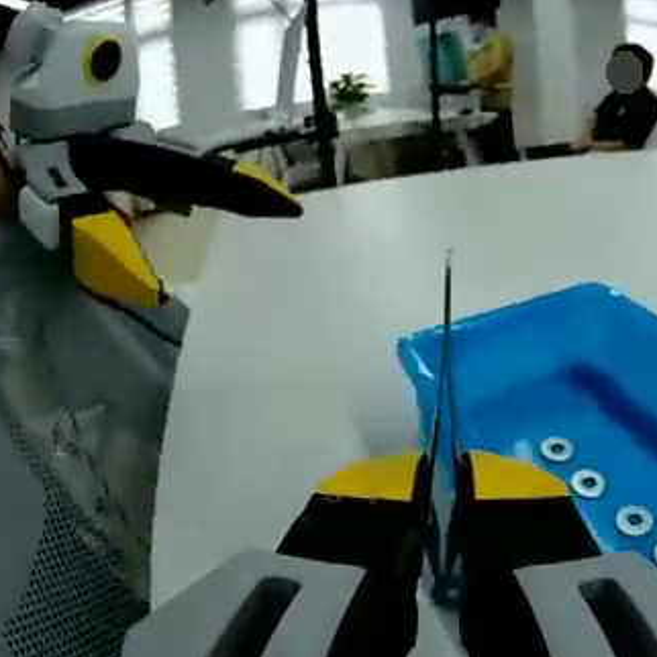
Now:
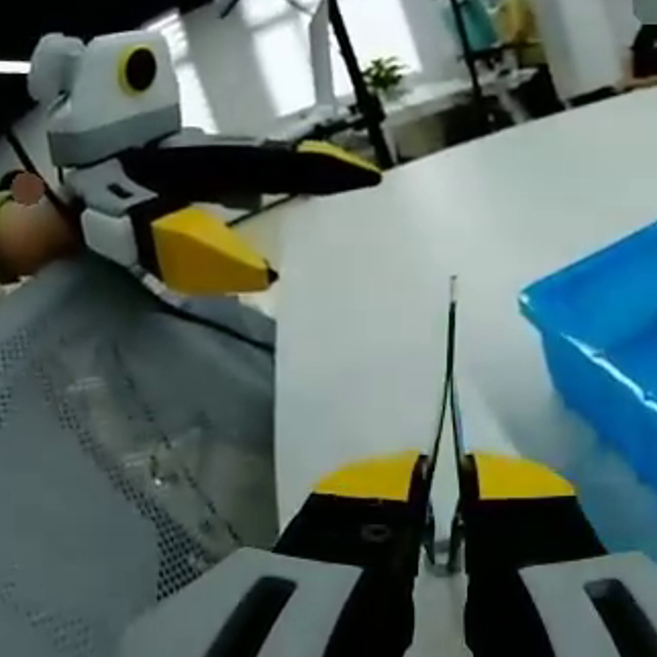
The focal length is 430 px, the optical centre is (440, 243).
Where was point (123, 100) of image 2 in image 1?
[84, 86]
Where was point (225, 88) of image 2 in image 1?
[193, 73]
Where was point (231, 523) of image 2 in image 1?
[122, 505]
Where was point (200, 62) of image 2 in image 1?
[178, 39]
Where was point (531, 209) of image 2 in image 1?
[450, 255]
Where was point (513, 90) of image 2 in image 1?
[471, 130]
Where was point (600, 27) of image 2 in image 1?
[572, 84]
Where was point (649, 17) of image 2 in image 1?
[620, 84]
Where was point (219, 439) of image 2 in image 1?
[119, 421]
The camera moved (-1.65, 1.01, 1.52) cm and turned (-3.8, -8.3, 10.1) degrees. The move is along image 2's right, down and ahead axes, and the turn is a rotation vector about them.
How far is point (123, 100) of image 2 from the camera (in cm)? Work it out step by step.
In image 1: (84, 86)
Lens distortion: too large to triangulate
Depth ≈ 16.8 cm
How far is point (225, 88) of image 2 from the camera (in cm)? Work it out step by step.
In image 1: (193, 73)
Lens distortion: too large to triangulate
Depth ≈ 366.9 cm
